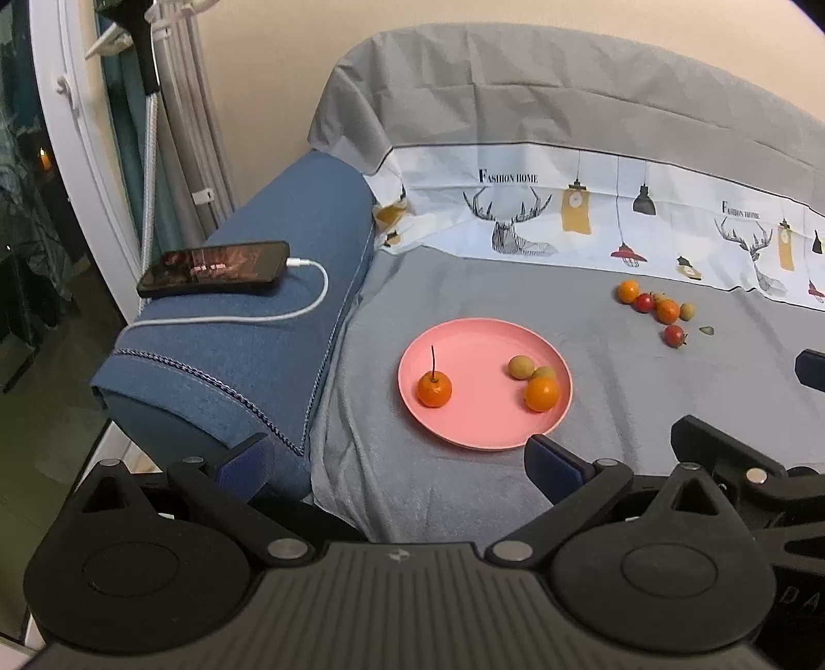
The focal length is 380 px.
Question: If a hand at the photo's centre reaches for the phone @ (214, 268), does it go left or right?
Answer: left

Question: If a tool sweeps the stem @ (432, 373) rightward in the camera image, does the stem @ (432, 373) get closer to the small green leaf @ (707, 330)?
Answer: yes

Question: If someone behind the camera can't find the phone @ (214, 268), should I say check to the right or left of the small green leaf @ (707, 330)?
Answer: left

